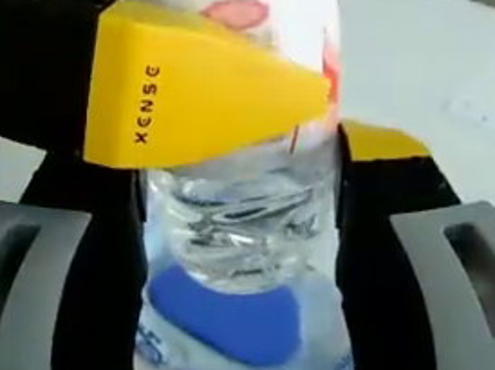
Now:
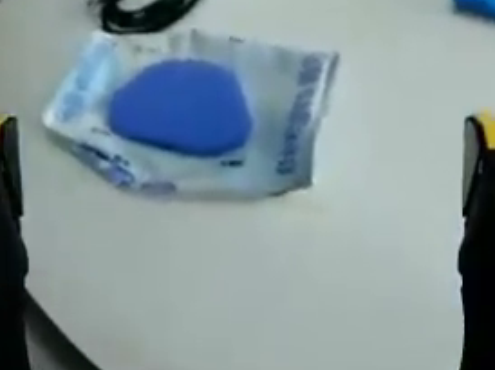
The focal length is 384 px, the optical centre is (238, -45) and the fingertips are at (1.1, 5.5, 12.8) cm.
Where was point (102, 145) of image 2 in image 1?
[139, 314]
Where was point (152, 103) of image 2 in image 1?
[200, 294]
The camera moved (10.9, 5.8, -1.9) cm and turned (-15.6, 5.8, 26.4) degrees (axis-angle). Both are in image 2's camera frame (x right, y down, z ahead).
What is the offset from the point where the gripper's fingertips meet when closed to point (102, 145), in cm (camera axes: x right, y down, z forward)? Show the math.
Match in image 1: (139, 314)
Lens distortion: too large to triangulate
Depth ≈ 23.1 cm
Right of the camera ≈ -9.5 cm
Down from the camera ≈ 13.2 cm
From the fingertips = (right, down, depth) - fingertips = (-9.5, 13.2, 23.1) - (1.1, 5.5, 12.8) = (-10.6, 7.7, 10.3) cm
Between the fingers? no
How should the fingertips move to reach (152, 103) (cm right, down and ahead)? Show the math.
Match in image 1: (200, 294)
Lens distortion: too large to triangulate
Depth ≈ 25.5 cm
Right of the camera ≈ -6.2 cm
Down from the camera ≈ 10.6 cm
From the fingertips = (right, down, depth) - fingertips = (-6.2, 10.6, 25.5) - (1.1, 5.5, 12.8) = (-7.3, 5.1, 12.7) cm
Between the fingers? no
